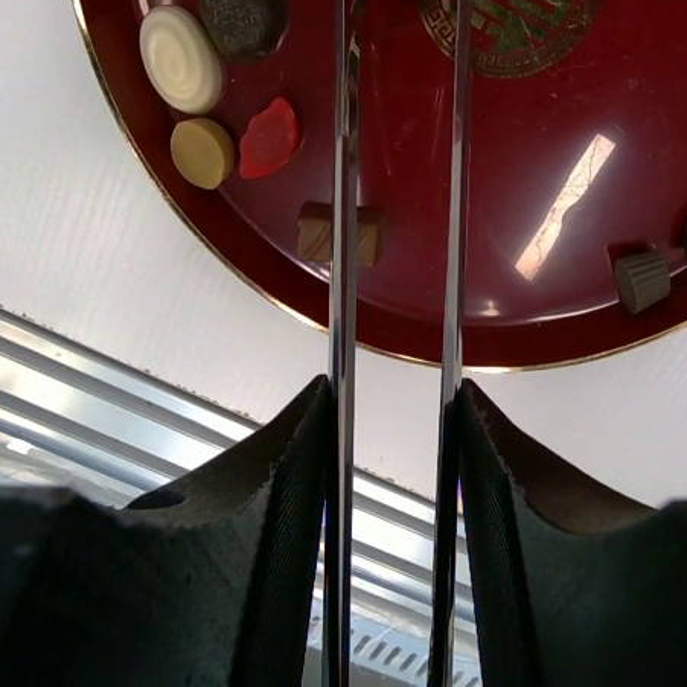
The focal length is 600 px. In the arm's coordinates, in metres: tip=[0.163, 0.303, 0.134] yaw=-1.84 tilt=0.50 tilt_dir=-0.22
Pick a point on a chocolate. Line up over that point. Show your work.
Chocolate: pixel (241, 9)
Going straight down, the gripper lands at: (406, 263)
Gap right in the image ≈ -0.058 m
Gap up in the image ≈ 0.098 m
Image right, in the arm's axes = (cos(yaw), sin(yaw)) = (cos(-1.84), sin(-1.84)) = (-0.266, -0.964)
Image up, in the arm's axes = (-sin(yaw), cos(yaw)) = (0.964, -0.266)
Move = gap right × image right + gap up × image up = -0.058 × (-0.266, -0.964) + 0.098 × (0.964, -0.266) = (0.110, 0.030) m
New position = tip + move = (0.163, 0.303) + (0.110, 0.030) = (0.273, 0.333) m
Distance to move = √(0.110² + 0.030²) = 0.114 m
Lined up already (within 0.02 m)? 0.114 ≥ 0.02, so no
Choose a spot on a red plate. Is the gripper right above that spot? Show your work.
Red plate: pixel (648, 86)
Going straight down, the gripper lands at: (406, 263)
Gap right in the image ≈ 0.094 m
Gap up in the image ≈ 0.074 m
Image right, in the arm's axes = (cos(yaw), sin(yaw)) = (cos(-1.84), sin(-1.84)) = (-0.266, -0.964)
Image up, in the arm's axes = (-sin(yaw), cos(yaw)) = (0.964, -0.266)
Move = gap right × image right + gap up × image up = 0.094 × (-0.266, -0.964) + 0.074 × (0.964, -0.266) = (0.046, -0.110) m
New position = tip + move = (0.163, 0.303) + (0.046, -0.110) = (0.209, 0.193) m
Distance to move = √(0.046² + (-0.110)²) = 0.119 m
Lined up (within 0.02 m)? 0.119 ≥ 0.02, so no
